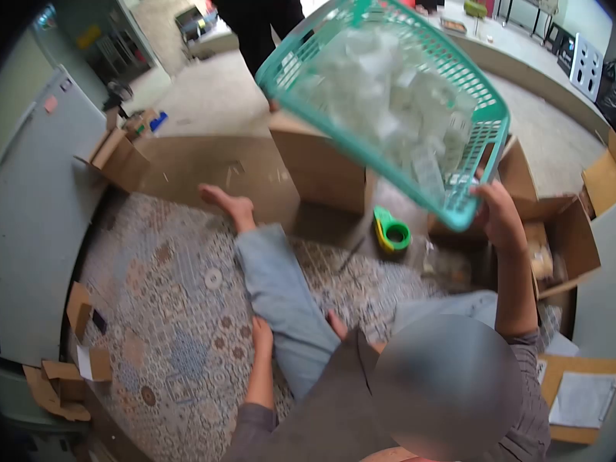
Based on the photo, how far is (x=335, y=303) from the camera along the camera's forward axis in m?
0.656

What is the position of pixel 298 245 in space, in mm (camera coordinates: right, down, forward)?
(-28, 47, 751)

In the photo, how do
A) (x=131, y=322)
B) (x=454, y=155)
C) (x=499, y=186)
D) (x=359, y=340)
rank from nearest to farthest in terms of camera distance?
(x=499, y=186)
(x=454, y=155)
(x=359, y=340)
(x=131, y=322)

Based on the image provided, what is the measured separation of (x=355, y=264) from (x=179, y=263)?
2.169ft

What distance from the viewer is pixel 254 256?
662 millimetres

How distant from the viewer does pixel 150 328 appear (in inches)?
29.25

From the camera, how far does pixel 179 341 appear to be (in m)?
0.699

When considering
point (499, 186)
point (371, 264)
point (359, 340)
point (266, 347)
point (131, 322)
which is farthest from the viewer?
point (131, 322)

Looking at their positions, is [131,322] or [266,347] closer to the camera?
[266,347]

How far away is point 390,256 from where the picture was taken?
680 millimetres

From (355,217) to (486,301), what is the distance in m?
0.474

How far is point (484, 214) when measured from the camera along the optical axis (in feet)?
0.883

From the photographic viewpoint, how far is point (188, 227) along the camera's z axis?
876 mm

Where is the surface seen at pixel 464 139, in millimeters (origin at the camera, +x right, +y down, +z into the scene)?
(239, -146, 289)

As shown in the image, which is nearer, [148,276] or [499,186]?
[499,186]

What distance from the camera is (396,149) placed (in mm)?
312

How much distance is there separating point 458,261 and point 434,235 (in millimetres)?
111

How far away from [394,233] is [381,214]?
8.4 cm

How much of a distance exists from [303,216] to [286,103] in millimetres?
532

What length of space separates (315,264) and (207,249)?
0.411 metres

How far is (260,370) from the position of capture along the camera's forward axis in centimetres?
43.4

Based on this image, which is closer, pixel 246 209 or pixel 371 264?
pixel 371 264

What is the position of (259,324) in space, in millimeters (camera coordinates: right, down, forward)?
(-121, 226, 536)
